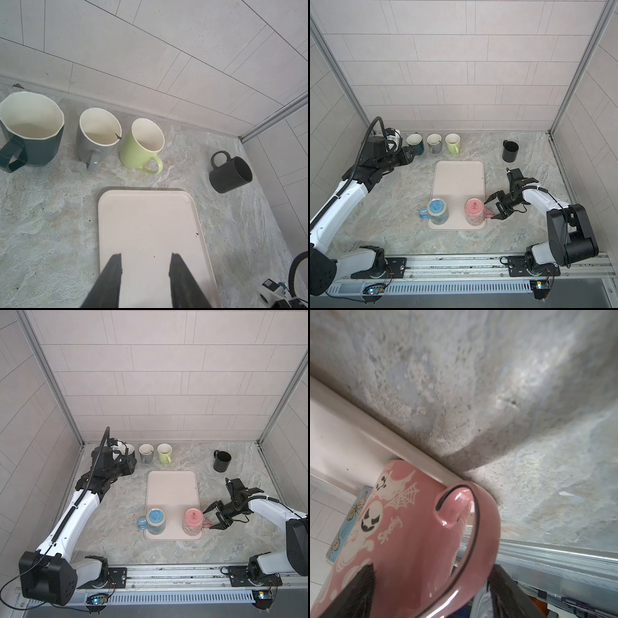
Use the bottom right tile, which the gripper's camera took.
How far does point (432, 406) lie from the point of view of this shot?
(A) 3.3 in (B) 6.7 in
A

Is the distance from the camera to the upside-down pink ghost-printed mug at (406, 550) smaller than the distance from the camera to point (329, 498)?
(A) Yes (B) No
A

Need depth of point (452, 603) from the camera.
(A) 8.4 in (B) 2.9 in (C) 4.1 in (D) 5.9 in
B

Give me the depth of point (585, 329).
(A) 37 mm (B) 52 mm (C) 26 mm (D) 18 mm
B

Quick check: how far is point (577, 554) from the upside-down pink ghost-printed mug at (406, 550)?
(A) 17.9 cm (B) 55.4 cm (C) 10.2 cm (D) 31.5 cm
A

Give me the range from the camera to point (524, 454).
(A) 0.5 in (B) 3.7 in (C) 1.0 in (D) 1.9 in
B

